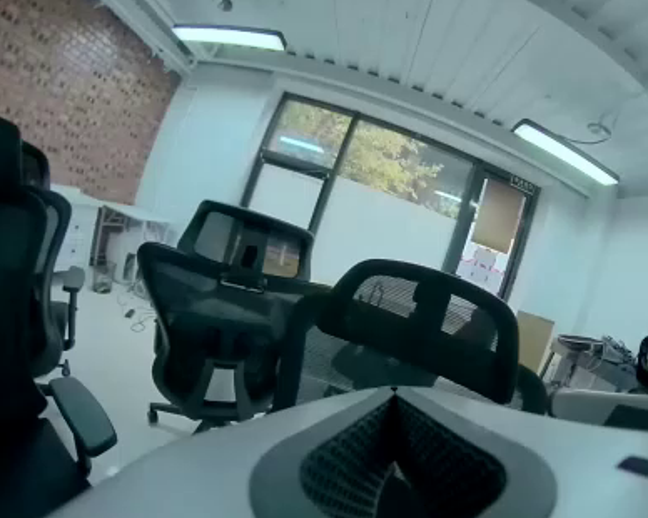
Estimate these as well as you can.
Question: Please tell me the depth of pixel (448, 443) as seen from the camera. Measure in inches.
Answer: That's 2.6in.

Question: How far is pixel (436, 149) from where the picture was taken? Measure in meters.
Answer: The camera is 2.657m from pixel (436, 149).

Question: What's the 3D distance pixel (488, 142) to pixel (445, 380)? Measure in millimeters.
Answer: Roughly 2909mm in a straight line.

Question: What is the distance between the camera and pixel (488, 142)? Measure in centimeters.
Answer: I'd say 226.5cm.

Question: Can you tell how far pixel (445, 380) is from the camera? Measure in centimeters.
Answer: 34.7cm or so.

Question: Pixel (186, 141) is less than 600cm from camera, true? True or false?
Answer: True

